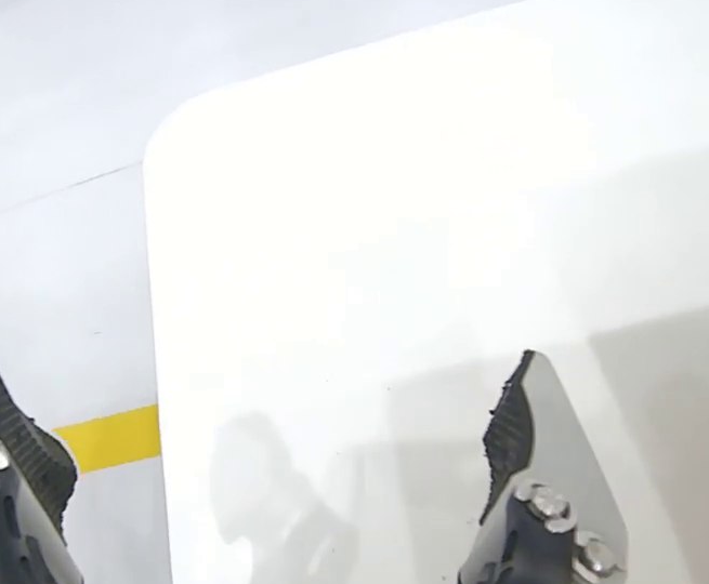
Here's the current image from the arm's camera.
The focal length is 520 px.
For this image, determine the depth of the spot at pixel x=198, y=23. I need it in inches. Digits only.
52.6

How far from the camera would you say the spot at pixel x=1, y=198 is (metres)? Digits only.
1.159

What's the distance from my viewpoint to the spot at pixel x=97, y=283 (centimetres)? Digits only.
104.2

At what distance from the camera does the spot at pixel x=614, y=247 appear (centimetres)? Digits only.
25.9

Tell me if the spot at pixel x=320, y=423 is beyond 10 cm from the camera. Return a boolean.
true

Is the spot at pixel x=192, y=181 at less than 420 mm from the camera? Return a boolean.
true

